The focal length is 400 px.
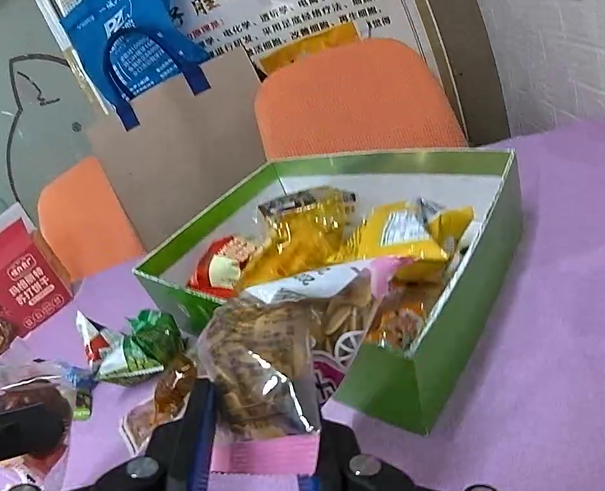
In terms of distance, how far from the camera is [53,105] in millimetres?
1039

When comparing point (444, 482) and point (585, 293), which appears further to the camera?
point (585, 293)

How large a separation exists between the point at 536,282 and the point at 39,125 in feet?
4.56

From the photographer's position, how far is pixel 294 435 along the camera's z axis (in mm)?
95

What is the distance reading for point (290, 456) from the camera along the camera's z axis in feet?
0.30

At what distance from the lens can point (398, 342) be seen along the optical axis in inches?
8.95

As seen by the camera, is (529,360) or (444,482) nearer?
(444,482)

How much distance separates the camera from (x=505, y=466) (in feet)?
0.51

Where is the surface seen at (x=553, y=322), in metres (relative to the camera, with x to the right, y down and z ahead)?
(0.161, 0.043, 0.213)

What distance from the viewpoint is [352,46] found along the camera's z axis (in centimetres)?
67.3

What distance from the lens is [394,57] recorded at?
2.177 ft

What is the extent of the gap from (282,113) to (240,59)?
17.9cm

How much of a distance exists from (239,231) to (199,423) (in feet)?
1.13

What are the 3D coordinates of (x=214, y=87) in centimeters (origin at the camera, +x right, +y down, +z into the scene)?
(-17.4, -33.6, 77.4)

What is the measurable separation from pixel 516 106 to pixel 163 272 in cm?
96.1

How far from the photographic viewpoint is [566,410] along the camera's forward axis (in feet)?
0.54

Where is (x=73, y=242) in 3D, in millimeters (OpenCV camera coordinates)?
(-608, -20, 939)

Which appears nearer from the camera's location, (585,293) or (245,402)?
(245,402)

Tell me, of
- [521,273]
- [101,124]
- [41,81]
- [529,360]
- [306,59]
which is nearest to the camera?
[529,360]

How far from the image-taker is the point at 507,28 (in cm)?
73.5

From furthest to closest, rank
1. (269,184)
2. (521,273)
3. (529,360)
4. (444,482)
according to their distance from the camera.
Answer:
(269,184) > (521,273) > (529,360) > (444,482)

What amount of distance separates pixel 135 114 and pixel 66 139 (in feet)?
1.70

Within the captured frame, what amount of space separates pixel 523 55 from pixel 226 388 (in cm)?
94.1
